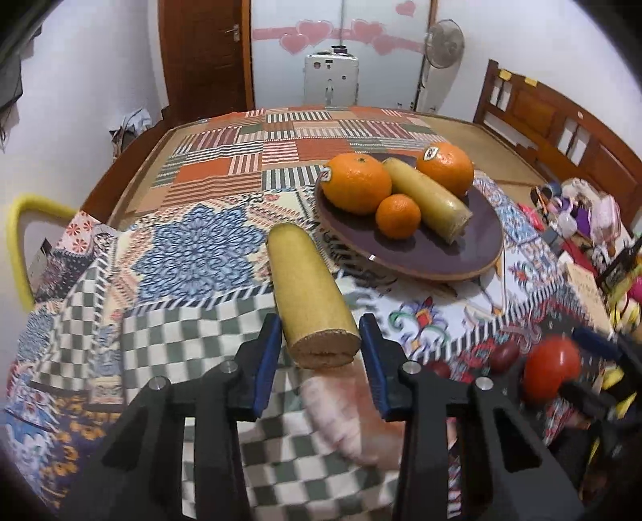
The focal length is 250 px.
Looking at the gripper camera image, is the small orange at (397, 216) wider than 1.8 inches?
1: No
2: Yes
1: No
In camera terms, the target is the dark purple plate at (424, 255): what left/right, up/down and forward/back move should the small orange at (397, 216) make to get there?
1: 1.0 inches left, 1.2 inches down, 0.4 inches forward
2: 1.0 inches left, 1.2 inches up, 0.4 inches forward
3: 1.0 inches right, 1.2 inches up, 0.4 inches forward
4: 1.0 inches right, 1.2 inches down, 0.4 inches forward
4: 1.0 inches right, 1.2 inches down, 0.4 inches forward
